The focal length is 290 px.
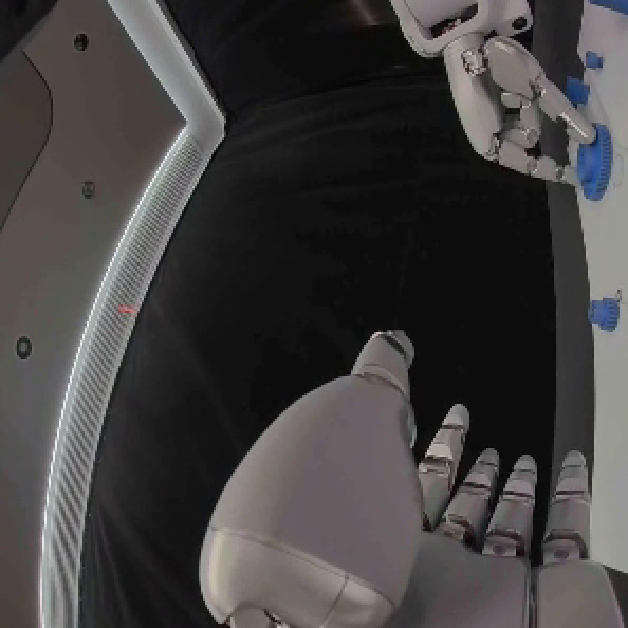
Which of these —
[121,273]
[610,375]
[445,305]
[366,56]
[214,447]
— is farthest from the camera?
[121,273]

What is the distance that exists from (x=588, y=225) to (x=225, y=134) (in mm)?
1607

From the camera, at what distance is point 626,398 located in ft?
0.32

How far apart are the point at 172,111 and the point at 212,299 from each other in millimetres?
888

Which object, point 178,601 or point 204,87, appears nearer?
point 178,601

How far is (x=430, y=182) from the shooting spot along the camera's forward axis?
0.69m

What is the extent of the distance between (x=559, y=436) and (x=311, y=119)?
114.9cm

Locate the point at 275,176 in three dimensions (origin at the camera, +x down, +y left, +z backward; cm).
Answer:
(-39.2, 14.5, -101.6)

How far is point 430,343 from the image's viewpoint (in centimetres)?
54.2

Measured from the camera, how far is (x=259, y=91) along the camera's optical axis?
4.137 feet

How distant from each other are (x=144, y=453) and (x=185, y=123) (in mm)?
1213

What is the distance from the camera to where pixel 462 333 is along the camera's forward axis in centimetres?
51.7

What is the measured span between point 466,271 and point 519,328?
5.96 inches

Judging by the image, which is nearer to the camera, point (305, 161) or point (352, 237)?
point (352, 237)

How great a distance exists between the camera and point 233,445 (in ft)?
2.23

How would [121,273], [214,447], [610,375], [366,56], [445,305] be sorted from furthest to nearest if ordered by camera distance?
[121,273], [366,56], [214,447], [445,305], [610,375]

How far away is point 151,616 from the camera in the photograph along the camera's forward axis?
62.7cm

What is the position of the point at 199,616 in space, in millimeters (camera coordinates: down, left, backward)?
(593, 331, -559)

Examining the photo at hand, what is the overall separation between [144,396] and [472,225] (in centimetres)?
109.4

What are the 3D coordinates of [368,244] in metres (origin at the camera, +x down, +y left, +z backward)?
(-0.139, -0.132, -0.704)

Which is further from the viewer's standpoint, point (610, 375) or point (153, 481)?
point (153, 481)

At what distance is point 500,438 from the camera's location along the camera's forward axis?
1.352 feet

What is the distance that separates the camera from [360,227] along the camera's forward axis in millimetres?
738
